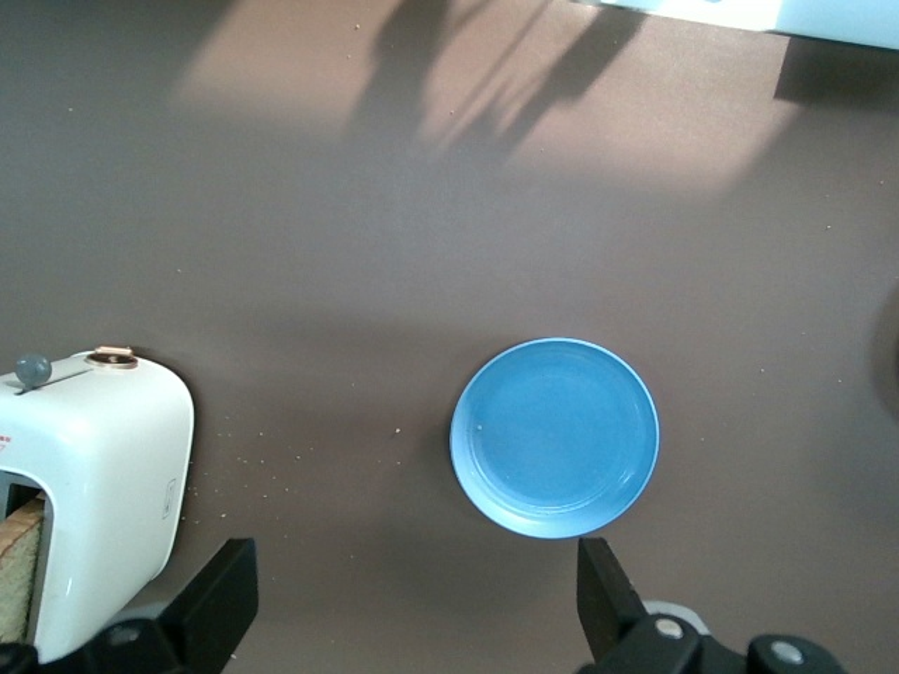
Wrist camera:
<question>How deep is the blue plate located at (554, 434) relative to the fingertips, in the gripper's pointing direction? [centimeters]</question>
<answer>36.7 centimetres.</answer>
<question>Looking down the gripper's axis, how far ahead of the tips is the white toaster located at (94, 438)? [centimeters]</question>
<answer>21.7 centimetres.</answer>
<question>Q: lateral offset of the white toaster located at (94, 438) from the end effector's fingertips. [centimeters]</question>
<answer>Left by 24.6 centimetres.</answer>
